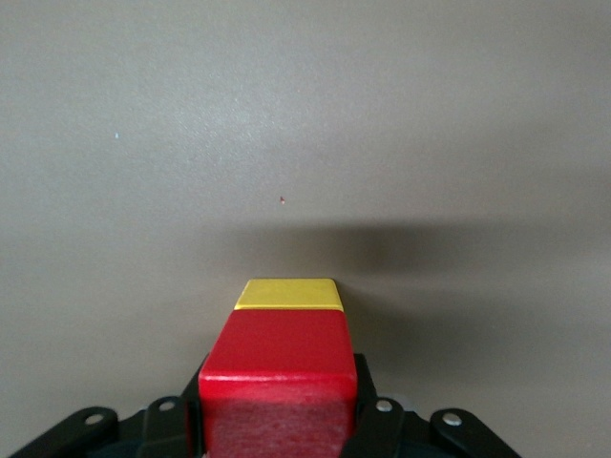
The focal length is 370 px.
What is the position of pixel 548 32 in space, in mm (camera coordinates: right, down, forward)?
(130, -109, 199)

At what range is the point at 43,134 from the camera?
19.9cm

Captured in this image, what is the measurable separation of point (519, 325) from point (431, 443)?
0.499 feet

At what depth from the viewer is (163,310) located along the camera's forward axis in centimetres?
21.6

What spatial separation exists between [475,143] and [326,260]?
0.107 m

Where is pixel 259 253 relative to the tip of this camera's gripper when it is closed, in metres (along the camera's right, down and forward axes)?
(-0.018, -0.051, 0.048)

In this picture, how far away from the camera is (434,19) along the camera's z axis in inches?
7.75

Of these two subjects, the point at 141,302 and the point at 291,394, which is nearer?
the point at 291,394

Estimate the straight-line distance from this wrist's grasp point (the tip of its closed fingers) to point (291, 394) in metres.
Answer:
0.047

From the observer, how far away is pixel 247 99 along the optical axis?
20.0cm

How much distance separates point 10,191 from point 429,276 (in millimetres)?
242

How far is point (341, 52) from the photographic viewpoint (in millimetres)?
198

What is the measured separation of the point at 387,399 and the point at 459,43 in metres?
0.185

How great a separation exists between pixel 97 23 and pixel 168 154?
2.95 inches

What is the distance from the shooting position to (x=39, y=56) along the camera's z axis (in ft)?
0.635

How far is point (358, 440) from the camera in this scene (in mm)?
93

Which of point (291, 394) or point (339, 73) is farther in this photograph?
point (339, 73)

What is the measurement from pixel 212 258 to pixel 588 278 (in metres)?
0.224

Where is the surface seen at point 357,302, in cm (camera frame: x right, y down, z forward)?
(2.9, 4.1, 21.8)

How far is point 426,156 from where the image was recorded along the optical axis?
0.207 meters

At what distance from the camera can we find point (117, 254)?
211 millimetres

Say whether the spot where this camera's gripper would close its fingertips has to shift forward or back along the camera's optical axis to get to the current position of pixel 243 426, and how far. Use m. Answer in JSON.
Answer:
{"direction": "back", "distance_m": 0.044}

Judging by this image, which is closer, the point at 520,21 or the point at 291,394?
the point at 291,394

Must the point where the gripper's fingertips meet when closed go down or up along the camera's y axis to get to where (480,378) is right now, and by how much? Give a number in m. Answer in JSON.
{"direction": "down", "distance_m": 0.028}

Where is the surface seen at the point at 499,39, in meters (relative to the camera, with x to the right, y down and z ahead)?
(0.104, -0.105, 0.199)
